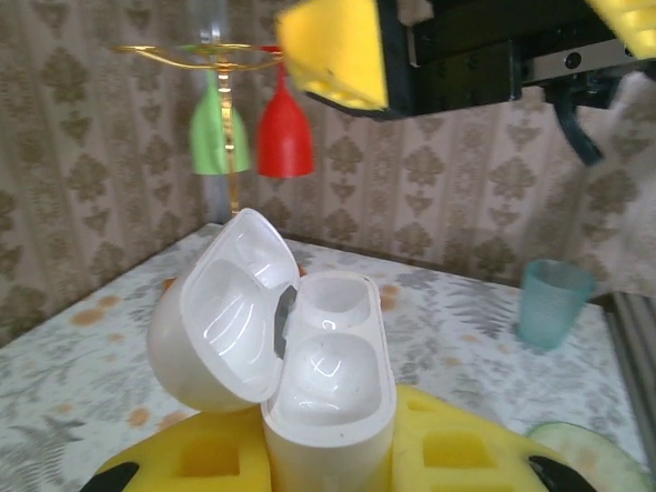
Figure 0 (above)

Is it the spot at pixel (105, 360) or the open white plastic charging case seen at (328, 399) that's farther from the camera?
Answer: The spot at pixel (105, 360)
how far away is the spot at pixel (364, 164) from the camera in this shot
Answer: 766 mm
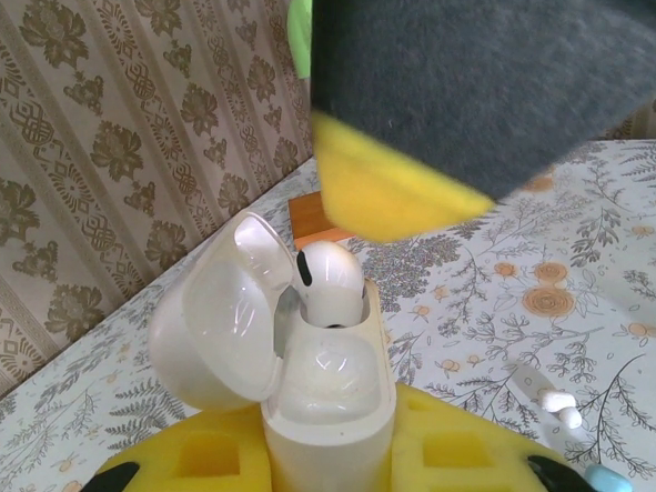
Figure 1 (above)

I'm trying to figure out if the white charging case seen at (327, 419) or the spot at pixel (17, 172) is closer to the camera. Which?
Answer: The white charging case seen at (327, 419)
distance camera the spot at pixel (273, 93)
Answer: 731 mm
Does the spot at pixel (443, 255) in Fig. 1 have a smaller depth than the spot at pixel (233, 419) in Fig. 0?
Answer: No
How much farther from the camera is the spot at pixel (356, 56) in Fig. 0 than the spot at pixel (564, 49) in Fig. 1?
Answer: 126 mm
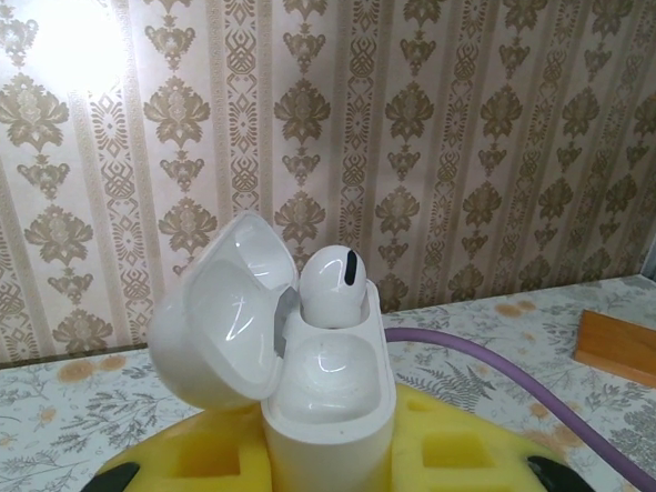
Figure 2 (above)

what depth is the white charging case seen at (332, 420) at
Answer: 62 mm
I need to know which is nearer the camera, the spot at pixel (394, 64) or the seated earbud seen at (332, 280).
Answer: The seated earbud seen at (332, 280)
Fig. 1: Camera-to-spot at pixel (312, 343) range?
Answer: 78 mm
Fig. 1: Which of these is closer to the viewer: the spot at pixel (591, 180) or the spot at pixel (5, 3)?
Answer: The spot at pixel (5, 3)
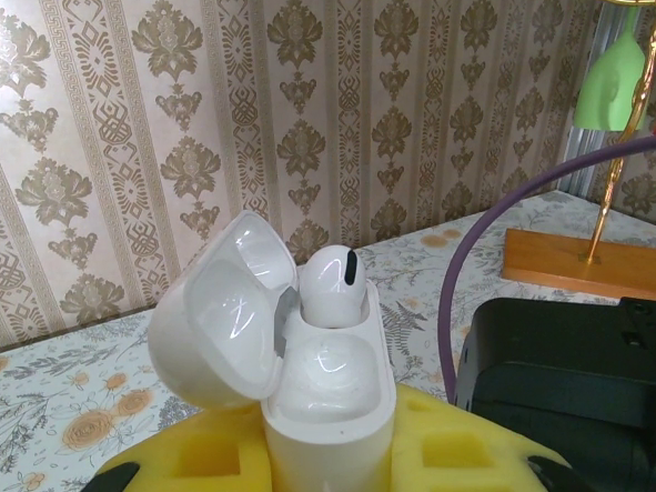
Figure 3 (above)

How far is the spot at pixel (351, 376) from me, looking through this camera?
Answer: 68 mm
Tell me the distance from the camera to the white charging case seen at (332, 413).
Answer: 62 mm
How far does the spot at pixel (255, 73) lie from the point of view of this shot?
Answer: 494 mm
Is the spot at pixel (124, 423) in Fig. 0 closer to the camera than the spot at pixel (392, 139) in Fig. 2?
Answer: Yes
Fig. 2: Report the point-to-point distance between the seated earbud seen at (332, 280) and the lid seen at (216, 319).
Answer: 33 mm
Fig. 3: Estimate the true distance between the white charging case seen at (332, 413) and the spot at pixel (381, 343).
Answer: 19 mm
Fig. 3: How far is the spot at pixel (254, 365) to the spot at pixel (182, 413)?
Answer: 374 mm
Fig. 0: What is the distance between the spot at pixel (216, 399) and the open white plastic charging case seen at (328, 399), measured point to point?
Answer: 17 mm
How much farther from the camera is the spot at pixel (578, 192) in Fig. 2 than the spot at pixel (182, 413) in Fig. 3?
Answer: 318 mm
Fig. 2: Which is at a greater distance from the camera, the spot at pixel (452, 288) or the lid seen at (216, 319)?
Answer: The spot at pixel (452, 288)
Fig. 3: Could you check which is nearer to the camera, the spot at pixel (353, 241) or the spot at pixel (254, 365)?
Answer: The spot at pixel (254, 365)
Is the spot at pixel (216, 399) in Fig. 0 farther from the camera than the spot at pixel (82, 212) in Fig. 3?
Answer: No
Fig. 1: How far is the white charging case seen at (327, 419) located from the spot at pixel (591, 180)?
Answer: 554 mm
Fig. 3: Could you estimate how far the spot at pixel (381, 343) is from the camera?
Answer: 77 mm
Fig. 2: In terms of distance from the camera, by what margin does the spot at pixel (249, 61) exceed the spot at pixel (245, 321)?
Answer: 404 mm
